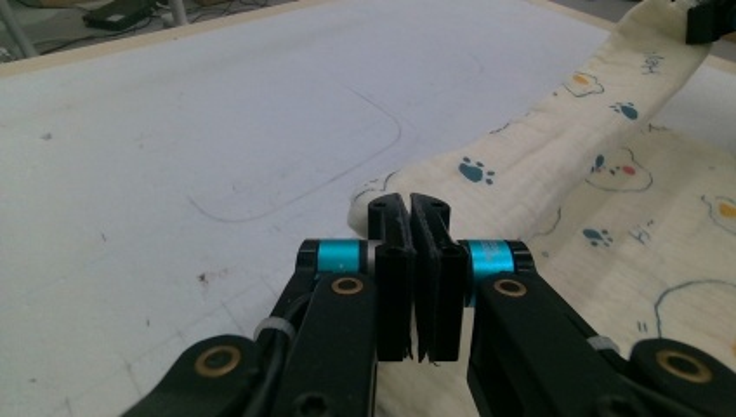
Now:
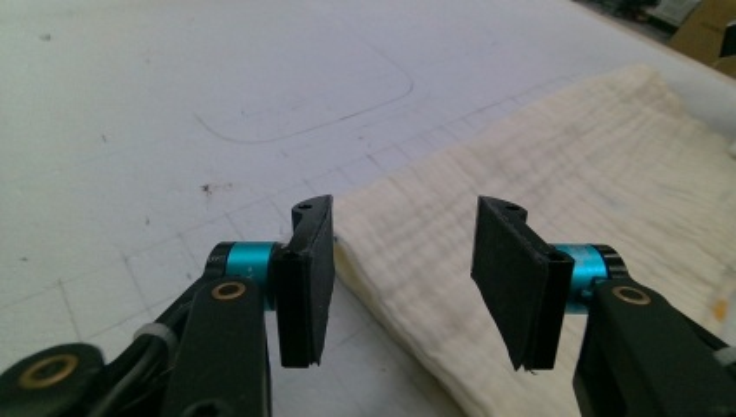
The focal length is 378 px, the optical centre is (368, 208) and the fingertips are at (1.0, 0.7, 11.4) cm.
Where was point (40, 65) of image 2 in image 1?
[42, 167]
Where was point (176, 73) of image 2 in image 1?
[168, 155]
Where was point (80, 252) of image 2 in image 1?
[86, 365]
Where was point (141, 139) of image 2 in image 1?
[138, 233]
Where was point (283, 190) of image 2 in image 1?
[278, 268]
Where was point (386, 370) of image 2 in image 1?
out of view
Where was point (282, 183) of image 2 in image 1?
[275, 261]
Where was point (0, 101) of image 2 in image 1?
[6, 212]
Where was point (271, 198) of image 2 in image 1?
[266, 280]
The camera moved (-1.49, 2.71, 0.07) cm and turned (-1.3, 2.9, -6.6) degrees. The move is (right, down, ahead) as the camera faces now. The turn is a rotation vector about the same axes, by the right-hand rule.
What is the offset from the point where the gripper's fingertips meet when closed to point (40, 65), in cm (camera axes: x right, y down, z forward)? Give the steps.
Match in image 1: (42, 167)
Lens distortion: small
With the camera's turn undone = (42, 167) rotated by (1.3, -2.9, 6.6) degrees = (14, 116)
Shift in y = 116 - 65 = 51 px
Pixels from centre = 116 - 208 = -92 px
Depth = (focal length × move down - pixels from centre × move ahead) / shift = (378 × 2.71 - (-92) × 0.07) / 51 = (1024.38 - (-6.44)) / 51 = 1030.82 / 51 = 20.2 cm
Right of the camera ≈ -17.7 cm
Down from the camera ≈ -7.7 cm
From the fingertips = (right, down, depth) - fingertips = (-17.7, -7.7, 20.2) - (1.0, 0.7, 11.4) = (-18.7, -8.4, 8.8) cm
Between the fingers? no
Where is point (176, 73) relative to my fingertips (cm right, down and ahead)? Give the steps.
Match in image 1: (168, 155)
Lens distortion: small
With the camera's turn undone = (168, 155) rotated by (1.3, -2.9, 6.6) degrees = (150, 120)
Shift in y = 120 - 73 = 47 px
Pixels from centre = 120 - 208 = -88 px
Depth = (focal length × move down - pixels from centre × move ahead) / shift = (378 × 2.71 - (-88) × 0.07) / 47 = (1024.38 - (-6.16)) / 47 = 1030.54 / 47 = 21.9 cm
Right of the camera = (x - centre x) × depth / focal length = (176 - 368) × 21.9 / 378 = -11.1 cm
Down from the camera = (y - centre y) × depth / focal length = (73 - 208) × 21.9 / 378 = -7.8 cm
From the fingertips = (right, down, depth) - fingertips = (-11.1, -7.8, 21.9) - (1.0, 0.7, 11.4) = (-12.1, -8.5, 10.5) cm
Between the fingers? no
